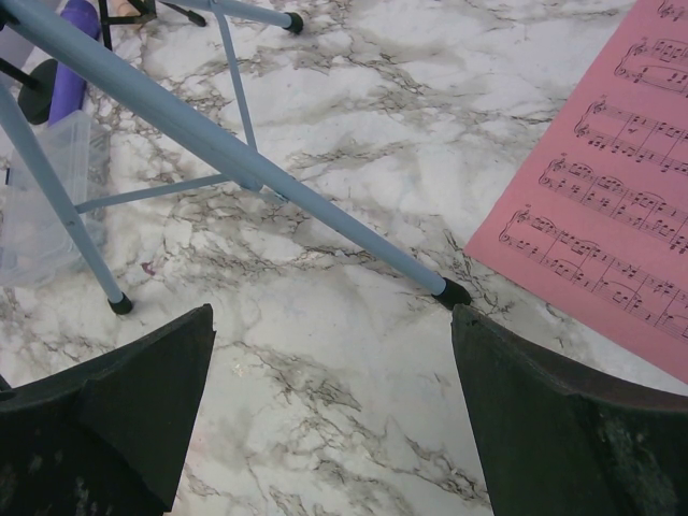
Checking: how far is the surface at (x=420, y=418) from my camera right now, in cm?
30.6 cm
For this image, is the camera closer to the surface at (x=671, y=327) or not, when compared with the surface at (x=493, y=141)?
yep
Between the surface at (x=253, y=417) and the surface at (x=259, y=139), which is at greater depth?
the surface at (x=259, y=139)
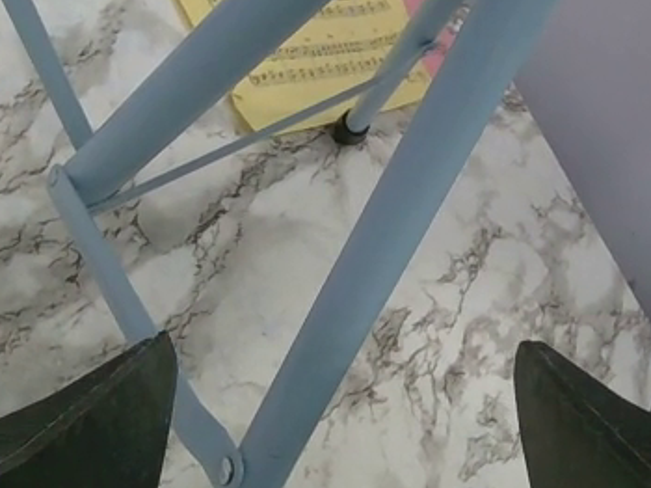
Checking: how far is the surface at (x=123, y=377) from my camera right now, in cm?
12.2 cm
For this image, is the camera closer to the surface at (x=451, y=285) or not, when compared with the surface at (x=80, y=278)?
nope
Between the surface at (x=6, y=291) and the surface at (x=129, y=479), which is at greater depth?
the surface at (x=6, y=291)
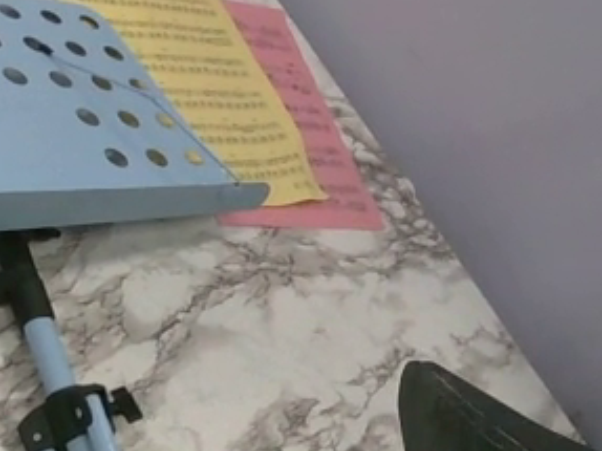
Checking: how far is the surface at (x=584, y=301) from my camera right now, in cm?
87.1 cm
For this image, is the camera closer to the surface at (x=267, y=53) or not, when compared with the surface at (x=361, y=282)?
nope
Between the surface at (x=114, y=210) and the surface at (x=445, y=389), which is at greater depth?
the surface at (x=114, y=210)
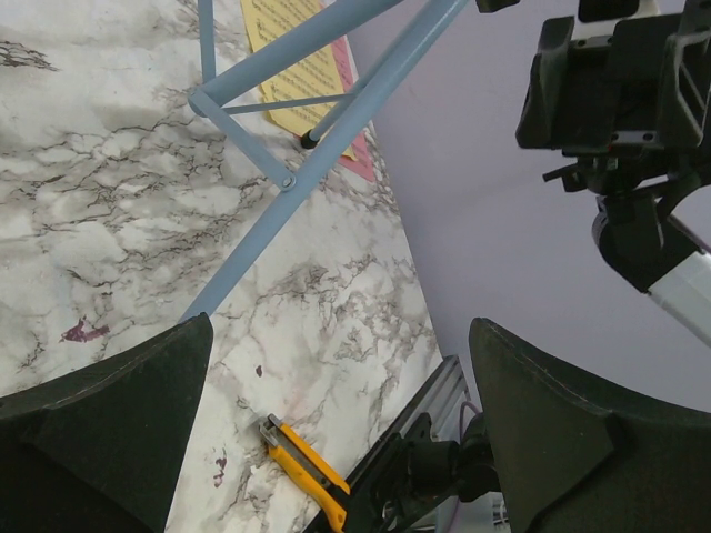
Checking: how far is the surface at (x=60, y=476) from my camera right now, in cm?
7.5 cm
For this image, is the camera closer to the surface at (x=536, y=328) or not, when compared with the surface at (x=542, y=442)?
nope
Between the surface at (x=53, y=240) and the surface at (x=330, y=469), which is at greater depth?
the surface at (x=330, y=469)
